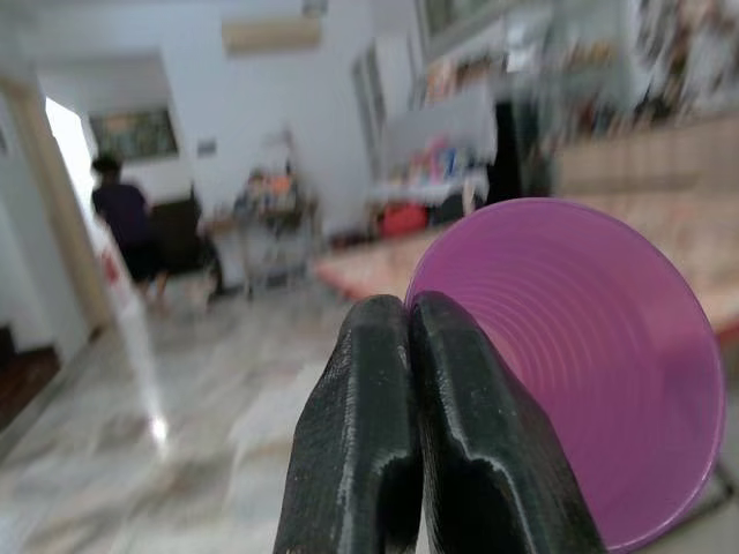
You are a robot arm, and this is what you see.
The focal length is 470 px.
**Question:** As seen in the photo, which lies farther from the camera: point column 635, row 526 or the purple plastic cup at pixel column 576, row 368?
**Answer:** The purple plastic cup at pixel column 576, row 368

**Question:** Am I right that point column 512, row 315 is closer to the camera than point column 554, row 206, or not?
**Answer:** No

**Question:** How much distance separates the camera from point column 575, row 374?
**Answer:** 134 mm

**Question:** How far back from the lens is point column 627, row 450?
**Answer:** 110 mm

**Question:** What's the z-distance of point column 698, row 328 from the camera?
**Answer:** 103 mm

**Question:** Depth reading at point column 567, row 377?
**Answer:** 136 mm

